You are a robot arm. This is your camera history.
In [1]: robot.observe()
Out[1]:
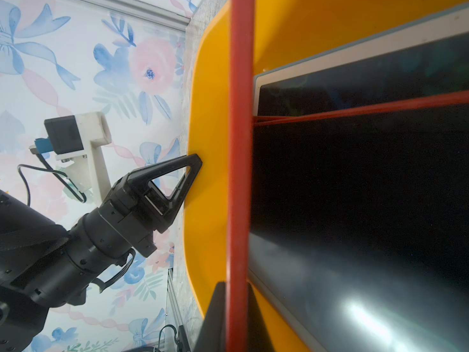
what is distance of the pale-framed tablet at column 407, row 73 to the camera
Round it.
around 9 centimetres
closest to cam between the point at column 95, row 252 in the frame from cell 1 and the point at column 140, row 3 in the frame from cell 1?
the point at column 95, row 252 in the frame from cell 1
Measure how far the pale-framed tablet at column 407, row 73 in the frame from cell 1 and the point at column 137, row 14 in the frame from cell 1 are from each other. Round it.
around 70 centimetres
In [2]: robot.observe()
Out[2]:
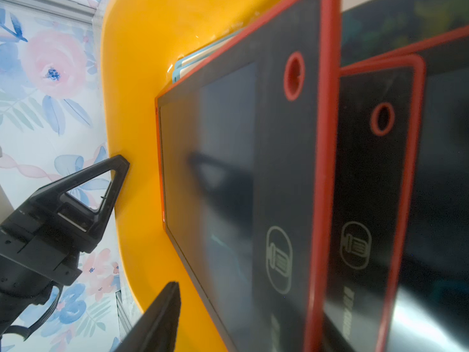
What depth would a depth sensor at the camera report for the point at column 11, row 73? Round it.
around 50 centimetres
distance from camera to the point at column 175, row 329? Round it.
around 9 centimetres
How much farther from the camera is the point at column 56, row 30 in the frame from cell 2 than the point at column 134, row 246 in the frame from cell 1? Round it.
31 centimetres
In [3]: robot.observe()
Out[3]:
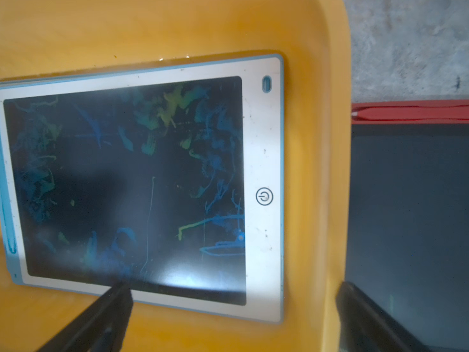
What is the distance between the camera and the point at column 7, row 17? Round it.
around 13 centimetres
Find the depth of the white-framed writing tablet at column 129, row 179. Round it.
around 17 centimetres
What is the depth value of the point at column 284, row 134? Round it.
around 14 centimetres
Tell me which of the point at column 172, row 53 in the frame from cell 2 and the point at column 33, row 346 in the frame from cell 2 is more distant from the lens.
the point at column 33, row 346 in the frame from cell 2
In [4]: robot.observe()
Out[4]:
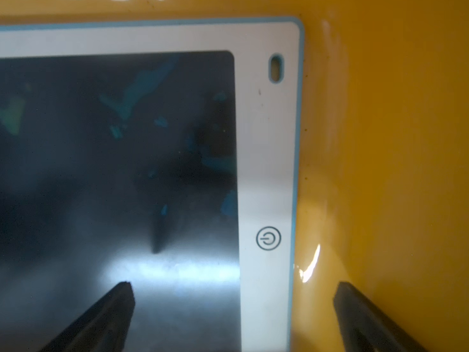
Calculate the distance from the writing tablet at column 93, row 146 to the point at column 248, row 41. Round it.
around 7 centimetres
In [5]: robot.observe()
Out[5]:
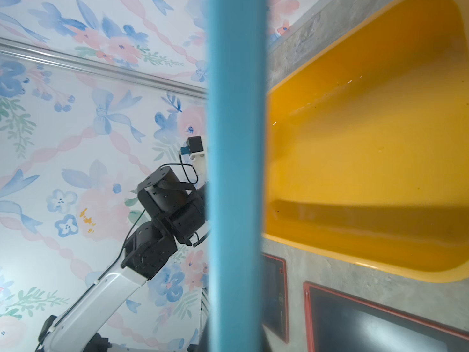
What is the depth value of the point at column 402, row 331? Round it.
around 25 centimetres
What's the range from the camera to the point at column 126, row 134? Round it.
around 77 centimetres
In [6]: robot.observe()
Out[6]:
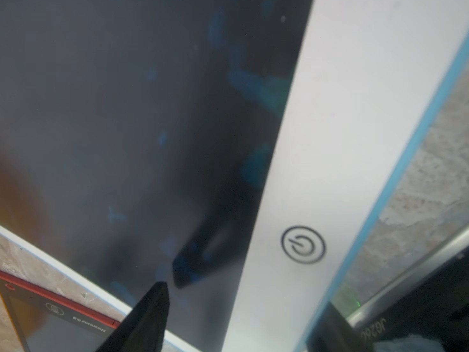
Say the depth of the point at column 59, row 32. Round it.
around 8 centimetres
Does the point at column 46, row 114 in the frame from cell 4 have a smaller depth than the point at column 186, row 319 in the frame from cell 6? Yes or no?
yes
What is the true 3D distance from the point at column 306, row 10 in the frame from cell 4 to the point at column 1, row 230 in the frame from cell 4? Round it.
around 14 centimetres
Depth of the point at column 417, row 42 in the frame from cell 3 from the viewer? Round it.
around 14 centimetres
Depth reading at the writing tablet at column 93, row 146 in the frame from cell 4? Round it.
around 8 centimetres
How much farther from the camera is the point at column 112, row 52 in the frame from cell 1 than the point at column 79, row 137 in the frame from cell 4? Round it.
52 centimetres
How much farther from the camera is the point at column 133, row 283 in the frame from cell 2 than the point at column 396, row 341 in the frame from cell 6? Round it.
7 centimetres
